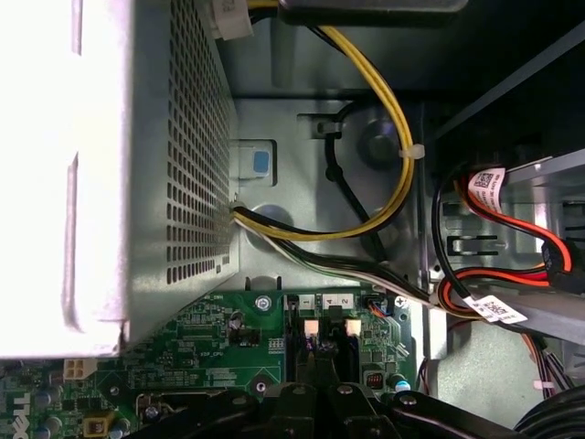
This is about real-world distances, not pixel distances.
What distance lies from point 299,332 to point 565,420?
11.6cm

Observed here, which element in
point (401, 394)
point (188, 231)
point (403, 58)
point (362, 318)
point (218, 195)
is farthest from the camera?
point (362, 318)

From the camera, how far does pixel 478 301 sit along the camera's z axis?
0.123 metres

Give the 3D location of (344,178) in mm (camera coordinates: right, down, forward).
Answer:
(30, -26, 205)

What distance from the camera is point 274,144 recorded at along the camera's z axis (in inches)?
8.18

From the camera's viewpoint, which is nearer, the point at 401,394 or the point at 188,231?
the point at 188,231

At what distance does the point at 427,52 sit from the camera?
154mm

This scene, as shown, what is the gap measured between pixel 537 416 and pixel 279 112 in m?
0.190

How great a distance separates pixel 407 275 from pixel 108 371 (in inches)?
6.61

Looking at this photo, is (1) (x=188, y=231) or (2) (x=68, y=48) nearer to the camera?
(2) (x=68, y=48)

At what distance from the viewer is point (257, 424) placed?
0.095 metres

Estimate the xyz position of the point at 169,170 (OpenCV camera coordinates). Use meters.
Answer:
(-0.024, -0.011, 0.073)

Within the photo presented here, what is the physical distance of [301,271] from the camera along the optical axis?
0.202 m

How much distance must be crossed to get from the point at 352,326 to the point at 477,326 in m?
0.087

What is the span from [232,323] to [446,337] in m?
0.123

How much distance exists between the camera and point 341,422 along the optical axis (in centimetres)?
9.0

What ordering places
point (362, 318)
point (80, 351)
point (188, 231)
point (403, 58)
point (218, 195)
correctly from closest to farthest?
1. point (80, 351)
2. point (188, 231)
3. point (218, 195)
4. point (403, 58)
5. point (362, 318)

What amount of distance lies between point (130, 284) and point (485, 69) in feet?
0.598

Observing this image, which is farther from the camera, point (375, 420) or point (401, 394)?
point (401, 394)

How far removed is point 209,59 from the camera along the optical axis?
117 mm

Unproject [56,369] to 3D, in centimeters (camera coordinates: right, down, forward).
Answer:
(-12.1, 7.4, 18.4)

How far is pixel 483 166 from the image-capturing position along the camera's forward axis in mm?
140

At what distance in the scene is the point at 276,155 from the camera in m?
0.207
